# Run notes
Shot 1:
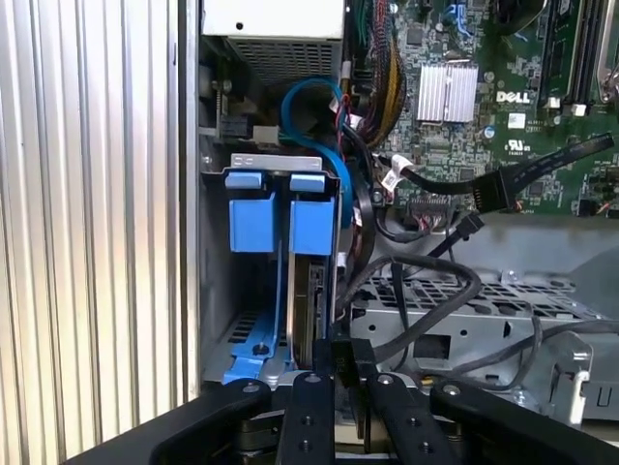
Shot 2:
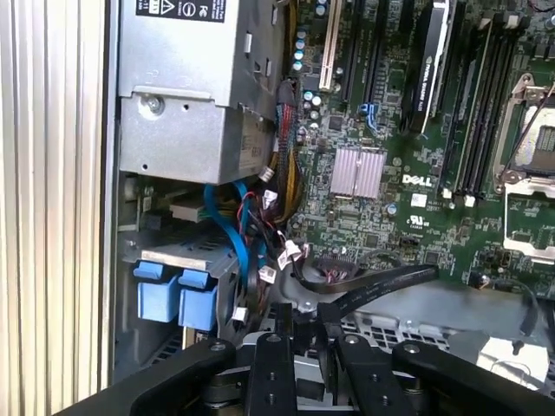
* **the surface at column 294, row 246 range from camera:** 10.2 inches.
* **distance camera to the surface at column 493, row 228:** 12.3 inches.
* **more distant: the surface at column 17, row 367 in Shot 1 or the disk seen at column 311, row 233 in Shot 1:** The surface at column 17, row 367 in Shot 1.
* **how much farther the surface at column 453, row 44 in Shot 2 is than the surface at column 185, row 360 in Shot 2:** 7.2 inches.
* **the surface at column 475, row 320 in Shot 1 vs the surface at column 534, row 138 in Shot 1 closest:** The surface at column 475, row 320 in Shot 1.
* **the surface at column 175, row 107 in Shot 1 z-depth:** 13.2 inches.
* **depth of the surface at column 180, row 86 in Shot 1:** 6.6 inches.
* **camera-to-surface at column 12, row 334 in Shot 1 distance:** 14.7 inches.
